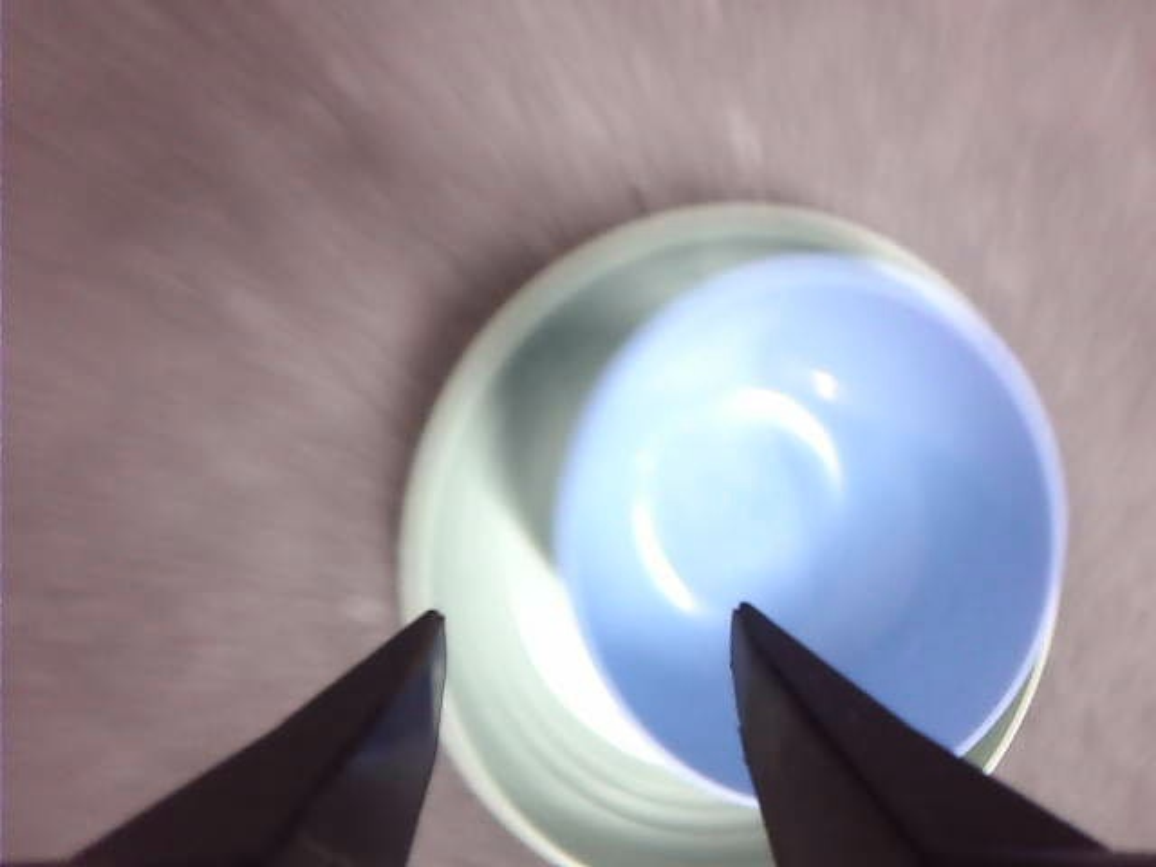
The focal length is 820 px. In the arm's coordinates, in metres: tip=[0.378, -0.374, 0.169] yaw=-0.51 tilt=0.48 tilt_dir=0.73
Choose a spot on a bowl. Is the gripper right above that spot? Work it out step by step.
Bowl: pixel (817, 443)
Where the gripper would land: (527, 574)
Gap right in the picture ≈ 0.094 m
Gap up in the picture ≈ 0.040 m
Picture right, in the arm's axes = (cos(yaw), sin(yaw)) = (cos(-0.51), sin(-0.51)) = (0.873, -0.488)
Picture up, in the arm's axes = (-sin(yaw), cos(yaw)) = (0.488, 0.873)
Move = gap right * picture right + gap up * picture up = 0.094 * (0.873, -0.488) + 0.040 * (0.488, 0.873) = (0.102, -0.011) m
New position = tip + move = (0.378, -0.374) + (0.102, -0.011) = (0.480, -0.385) m
Distance to move = sqrt(0.102^2 + (-0.011)^2) = 0.103 m
Lined up (within 0.02 m)? 0.103 >= 0.02, so no
